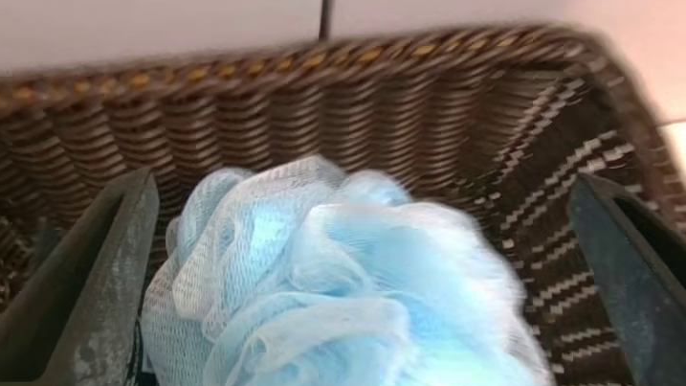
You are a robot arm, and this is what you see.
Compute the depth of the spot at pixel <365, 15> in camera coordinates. 22.6 cm
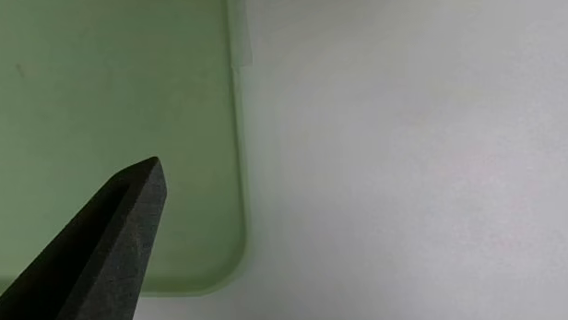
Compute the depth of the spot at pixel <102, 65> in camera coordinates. 30.0 cm
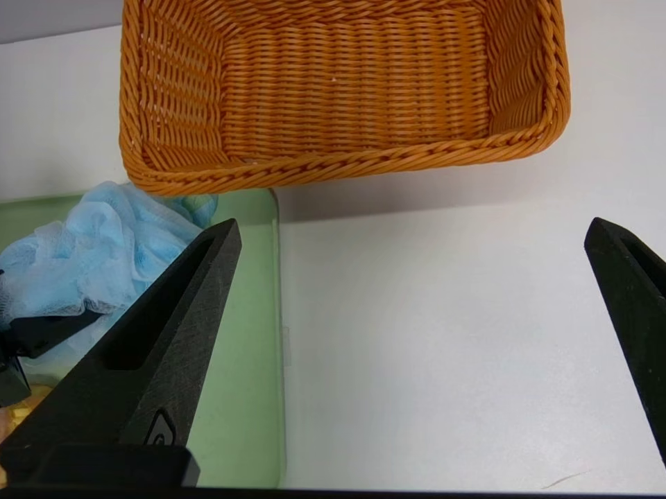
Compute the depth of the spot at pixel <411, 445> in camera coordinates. 33.2 cm
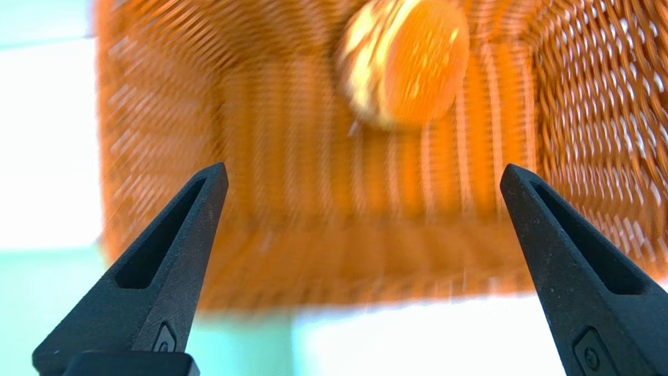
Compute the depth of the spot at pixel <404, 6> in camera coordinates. 22.6 cm
